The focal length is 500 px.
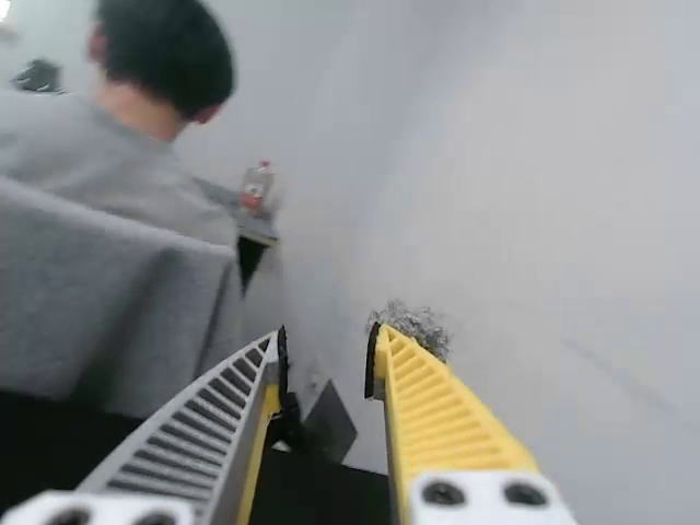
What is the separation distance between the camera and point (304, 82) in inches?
70.89

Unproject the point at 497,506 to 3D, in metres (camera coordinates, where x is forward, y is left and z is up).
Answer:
(0.070, -0.022, -0.035)

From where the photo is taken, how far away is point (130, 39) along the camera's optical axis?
2.104ft

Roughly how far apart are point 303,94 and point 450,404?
1.83 metres

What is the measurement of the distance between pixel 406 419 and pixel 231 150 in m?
1.84

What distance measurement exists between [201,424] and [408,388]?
0.141 ft

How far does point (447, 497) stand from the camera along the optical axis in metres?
0.07

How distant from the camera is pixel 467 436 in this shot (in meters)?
0.09

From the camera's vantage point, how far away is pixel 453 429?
0.301 ft

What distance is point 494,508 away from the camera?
2.74 inches

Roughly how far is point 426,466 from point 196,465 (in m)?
0.04

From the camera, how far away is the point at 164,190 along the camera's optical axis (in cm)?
64.9

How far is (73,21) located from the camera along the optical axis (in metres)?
1.62

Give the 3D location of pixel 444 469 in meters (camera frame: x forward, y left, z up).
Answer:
(0.082, -0.018, -0.035)

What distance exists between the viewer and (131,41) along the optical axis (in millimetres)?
642

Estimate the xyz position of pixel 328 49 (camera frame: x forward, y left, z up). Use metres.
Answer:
(1.773, 0.032, 0.734)
